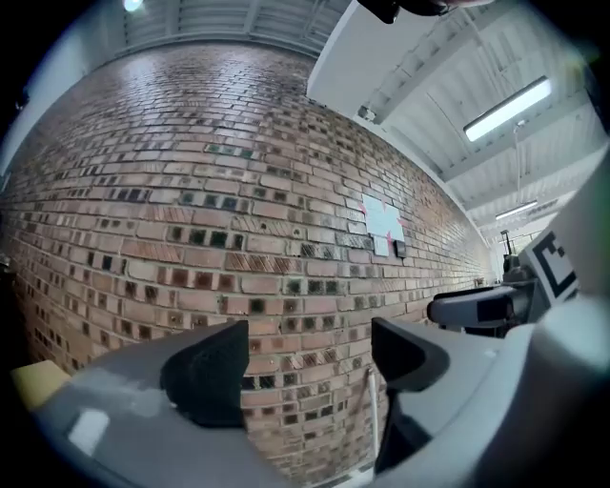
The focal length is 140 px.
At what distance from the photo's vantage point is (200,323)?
0.308 metres

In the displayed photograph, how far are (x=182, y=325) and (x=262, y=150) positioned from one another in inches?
26.47

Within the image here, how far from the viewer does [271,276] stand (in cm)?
41.6

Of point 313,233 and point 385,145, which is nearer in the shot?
point 313,233

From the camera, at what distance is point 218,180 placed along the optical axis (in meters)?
0.418

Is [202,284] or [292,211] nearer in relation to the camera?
[202,284]

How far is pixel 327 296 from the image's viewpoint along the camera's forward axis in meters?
0.469

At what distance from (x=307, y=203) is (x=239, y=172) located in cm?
27.4

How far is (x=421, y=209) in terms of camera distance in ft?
3.044

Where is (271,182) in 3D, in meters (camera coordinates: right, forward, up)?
(-0.139, 0.492, 0.244)

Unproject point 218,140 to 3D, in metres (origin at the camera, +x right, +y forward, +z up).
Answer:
(-0.368, 0.448, 0.442)

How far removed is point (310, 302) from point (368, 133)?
1277 mm

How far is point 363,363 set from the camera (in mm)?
456

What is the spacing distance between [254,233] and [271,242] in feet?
0.196

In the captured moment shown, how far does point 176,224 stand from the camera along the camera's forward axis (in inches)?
13.36

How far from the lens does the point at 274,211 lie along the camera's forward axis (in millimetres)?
469

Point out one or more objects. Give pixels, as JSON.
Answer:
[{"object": "broom handle", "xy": [374, 412]}]

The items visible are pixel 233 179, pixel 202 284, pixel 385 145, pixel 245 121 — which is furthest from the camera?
pixel 385 145
